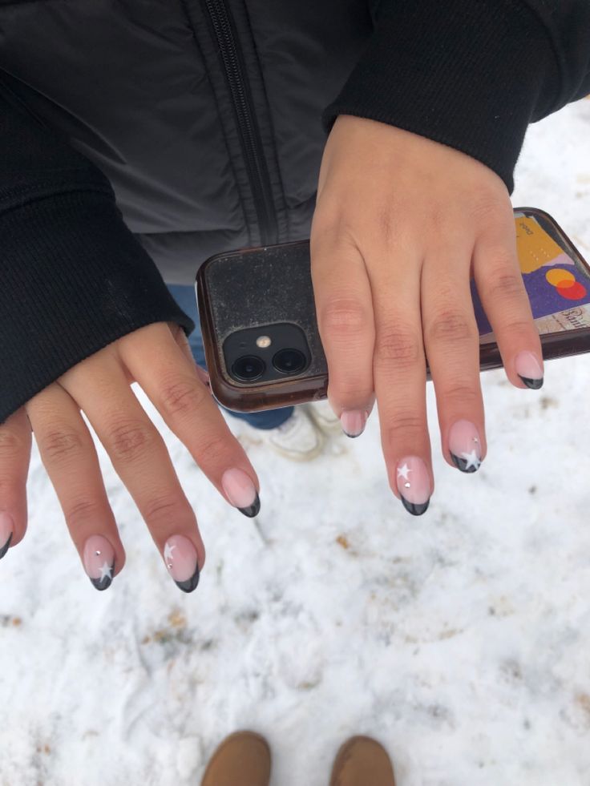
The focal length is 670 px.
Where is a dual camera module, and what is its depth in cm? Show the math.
Position in the image: (266, 352)
Edges: (224, 359), (308, 346)
Span in the image = sqrt((308 - 224)^2 + (359 - 346)^2) = 85 px
Real span: about 2.9 cm
Depth = focal length * real span / span in the image = 670 * 2.9 / 85 = 22.9 cm
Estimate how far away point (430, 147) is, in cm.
20.0
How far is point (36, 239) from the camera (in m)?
0.200
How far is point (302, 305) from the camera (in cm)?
23.9
